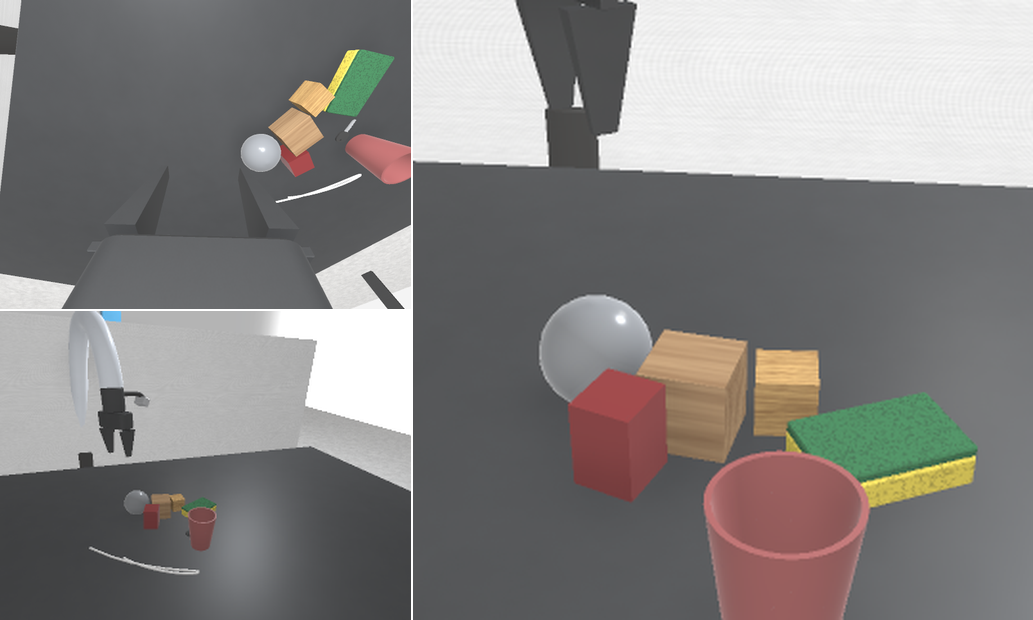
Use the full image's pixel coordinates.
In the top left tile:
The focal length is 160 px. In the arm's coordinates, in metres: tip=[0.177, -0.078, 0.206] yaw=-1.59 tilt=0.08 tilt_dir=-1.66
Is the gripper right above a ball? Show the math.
Ball: pixel (260, 153)
Where the gripper would land: (199, 125)
Error right in the image ≈ 0.094 m
Error up in the image ≈ -0.022 m
Image right, in the arm's axes = (cos(yaw), sin(yaw)) = (cos(-1.59), sin(-1.59)) = (-0.019, -1.000)
Image up, in the arm's axes = (-sin(yaw), cos(yaw)) = (1.000, -0.019)
Move = error right · image right + error up · image up = 0.094 · (-0.019, -1.000) + (-0.022) · (1.000, -0.019) = (-0.024, -0.094) m
Target = tip + move = (0.177, -0.078) + (-0.024, -0.094) = (0.153, -0.172) m
Length of the move = √((-0.024)² + (-0.094)²) = 0.097 m
Lined up (within 0.02 m)? 0.097 ≥ 0.02, so no
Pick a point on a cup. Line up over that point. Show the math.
Cup: pixel (381, 157)
Where the gripper would land: (199, 125)
Error right in the image ≈ 0.297 m
Error up in the image ≈ -0.028 m
Image right, in the arm's axes = (cos(yaw), sin(yaw)) = (cos(-1.59), sin(-1.59)) = (-0.019, -1.000)
Image up, in the arm's axes = (-sin(yaw), cos(yaw)) = (1.000, -0.019)
Move = error right · image right + error up · image up = 0.297 · (-0.019, -1.000) + (-0.028) · (1.000, -0.019) = (-0.034, -0.296) m
Target = tip + move = (0.177, -0.078) + (-0.034, -0.296) = (0.143, -0.374) m
Length of the move = √((-0.034)² + (-0.296)²) = 0.298 m
Lined up already (within 0.02 m)? 0.298 ≥ 0.02, so no
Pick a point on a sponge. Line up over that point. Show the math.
Sponge: pixel (356, 81)
Where the gripper would land: (199, 125)
Error right in the image ≈ 0.234 m
Error up in the image ≈ 0.079 m
Image right, in the arm's axes = (cos(yaw), sin(yaw)) = (cos(-1.59), sin(-1.59)) = (-0.019, -1.000)
Image up, in the arm's axes = (-sin(yaw), cos(yaw)) = (1.000, -0.019)
Move = error right · image right + error up · image up = 0.234 · (-0.019, -1.000) + 0.079 · (1.000, -0.019) = (0.075, -0.236) m
Target = tip + move = (0.177, -0.078) + (0.075, -0.236) = (0.252, -0.314) m
Length of the move = √(0.075² + (-0.236)²) = 0.248 m
Lined up already (within 0.02 m)? 0.248 ≥ 0.02, so no
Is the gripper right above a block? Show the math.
Block: pixel (296, 131)
Where the gripper would land: (199, 125)
Error right in the image ≈ 0.148 m
Error up in the image ≈ 0.009 m, ignoring height (the point only appears below the landing spot because of the viewpoint)
Image right, in the arm's axes = (cos(yaw), sin(yaw)) = (cos(-1.59), sin(-1.59)) = (-0.019, -1.000)
Image up, in the arm's axes = (-sin(yaw), cos(yaw)) = (1.000, -0.019)
Move = error right · image right + error up · image up = 0.148 · (-0.019, -1.000) + 0.009 · (1.000, -0.019) = (0.006, -0.148) m
Target = tip + move = (0.177, -0.078) + (0.006, -0.148) = (0.183, -0.226) m
Length of the move = √(0.006² + (-0.148)²) = 0.148 m
Lined up (within 0.02 m)? 0.148 ≥ 0.02, so no
